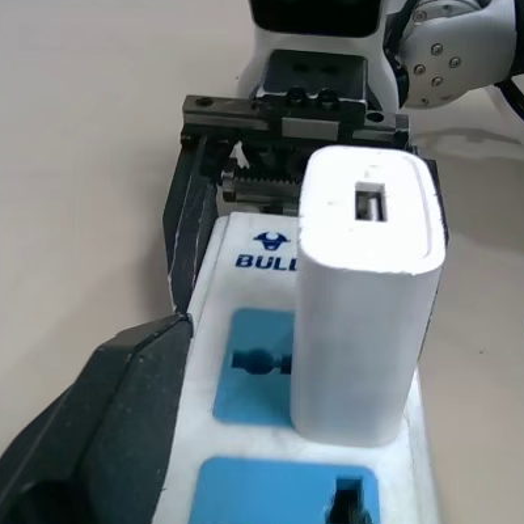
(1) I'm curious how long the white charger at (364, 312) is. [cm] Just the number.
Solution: 6.5
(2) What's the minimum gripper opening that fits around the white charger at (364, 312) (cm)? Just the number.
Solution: 2.4
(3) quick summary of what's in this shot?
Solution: A white USB charger stands upright on a BULL power strip with blue socket panels, with black gripper jaws around the strip and a white robot arm behind it on a beige surface.
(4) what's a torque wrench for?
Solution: It tightens a fastener to a specific torque.
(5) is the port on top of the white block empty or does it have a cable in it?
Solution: The port is empty, with no cable in it.
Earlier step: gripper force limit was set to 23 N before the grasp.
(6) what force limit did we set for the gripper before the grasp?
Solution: The gripper force limit was set to 23 N.
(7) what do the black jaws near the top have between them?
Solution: They have a white power strip with blue socket panels between them.
